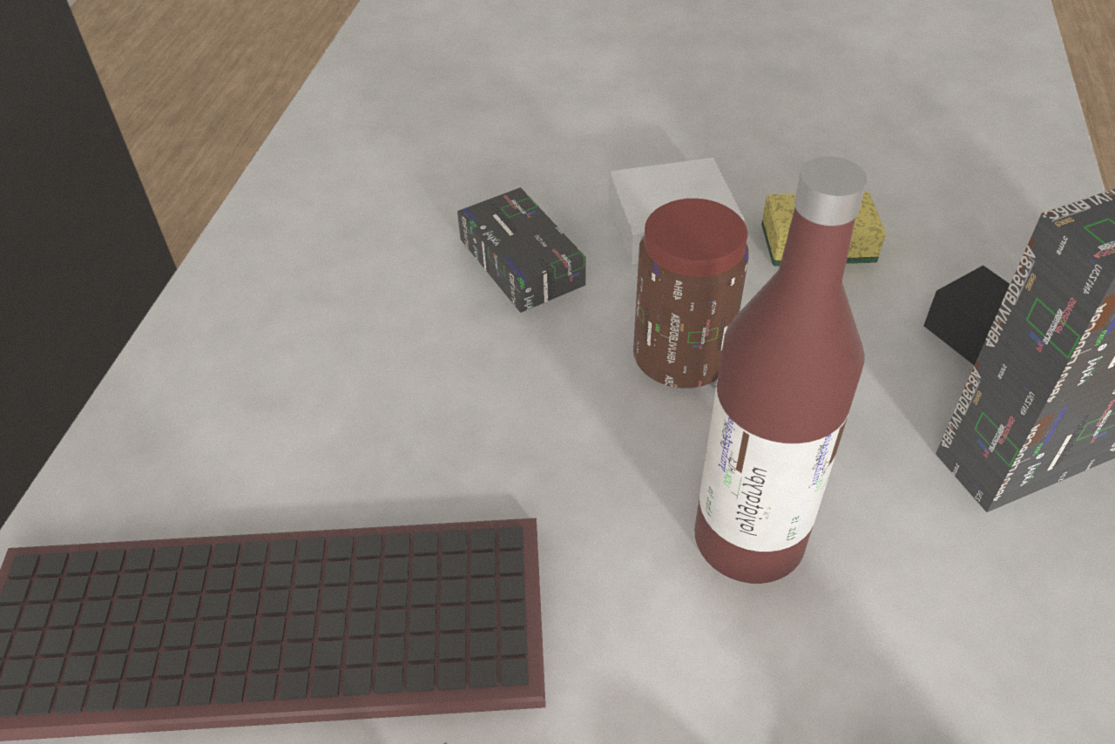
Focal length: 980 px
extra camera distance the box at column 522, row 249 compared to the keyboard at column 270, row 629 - 21 cm
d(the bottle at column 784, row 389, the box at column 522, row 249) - 37 cm
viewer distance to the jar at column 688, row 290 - 68 cm
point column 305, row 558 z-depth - 65 cm
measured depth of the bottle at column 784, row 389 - 51 cm
